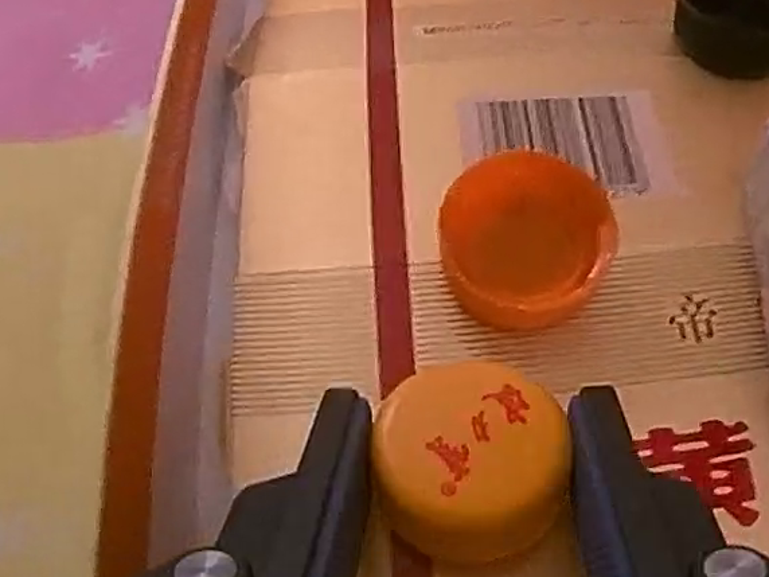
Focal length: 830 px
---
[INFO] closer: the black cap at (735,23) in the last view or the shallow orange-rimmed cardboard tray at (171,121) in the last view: The shallow orange-rimmed cardboard tray
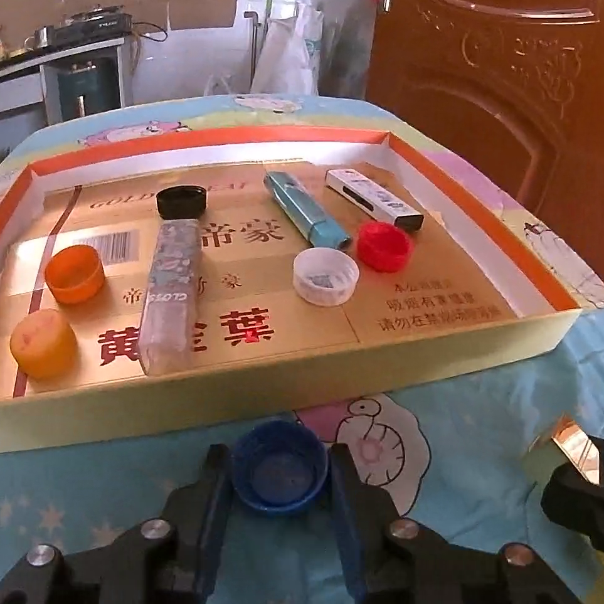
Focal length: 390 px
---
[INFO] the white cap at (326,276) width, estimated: 31 mm
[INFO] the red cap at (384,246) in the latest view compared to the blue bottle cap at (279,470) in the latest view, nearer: The blue bottle cap
